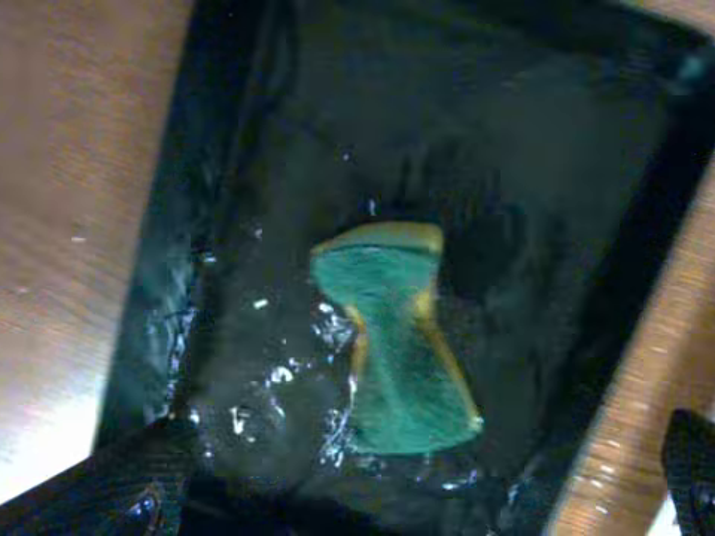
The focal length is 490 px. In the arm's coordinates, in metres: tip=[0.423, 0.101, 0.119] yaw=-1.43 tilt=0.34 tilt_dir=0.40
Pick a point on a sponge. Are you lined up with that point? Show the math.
Sponge: pixel (392, 350)
Where the gripper would land: (453, 307)
Gap right in the picture ≈ -0.023 m
Gap up in the picture ≈ -0.012 m
Picture right, in the arm's axes = (cos(yaw), sin(yaw)) = (cos(-1.43), sin(-1.43)) = (0.140, -0.990)
Picture up, in the arm's axes = (-sin(yaw), cos(yaw)) = (0.990, 0.140)
Move = gap right × picture right + gap up × picture up = -0.023 × (0.140, -0.990) + (-0.012) × (0.990, 0.140) = (-0.015, 0.021) m
Goal = tip + move = (0.423, 0.101) + (-0.015, 0.021) = (0.408, 0.122) m
Distance to move = √((-0.015)² + 0.021²) = 0.026 m
Lined up (within 0.02 m)? 0.026 ≥ 0.02, so no
